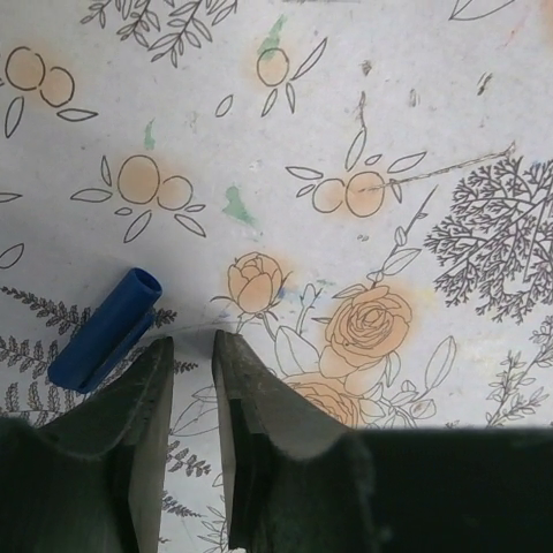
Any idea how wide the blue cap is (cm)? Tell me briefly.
Looks like 1.4 centimetres.
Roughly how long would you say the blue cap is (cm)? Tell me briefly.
Looks like 4.3 centimetres.
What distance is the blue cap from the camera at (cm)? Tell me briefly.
13.8 centimetres from the camera.
